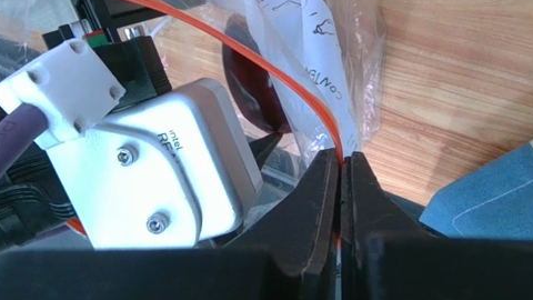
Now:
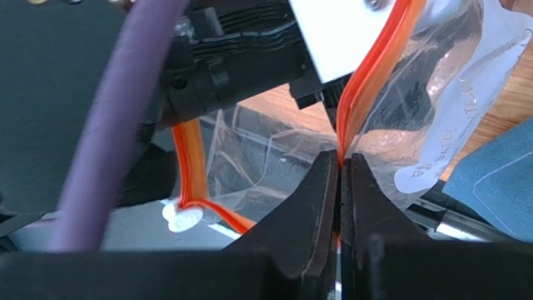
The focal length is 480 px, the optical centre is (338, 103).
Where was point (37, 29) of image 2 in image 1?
out of view
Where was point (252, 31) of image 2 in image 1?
moved
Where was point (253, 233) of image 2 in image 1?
on the gripper
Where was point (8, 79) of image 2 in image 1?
out of view
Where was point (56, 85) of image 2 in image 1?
out of view
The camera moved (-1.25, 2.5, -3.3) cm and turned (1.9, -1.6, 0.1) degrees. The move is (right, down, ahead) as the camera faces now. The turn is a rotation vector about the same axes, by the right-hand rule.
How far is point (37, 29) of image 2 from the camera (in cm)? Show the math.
In image 1: out of view, so can't triangulate
Estimated depth ≈ 10.5 cm
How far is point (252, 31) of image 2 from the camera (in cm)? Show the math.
In image 1: it moved, so can't triangulate
Estimated depth ≈ 18.6 cm
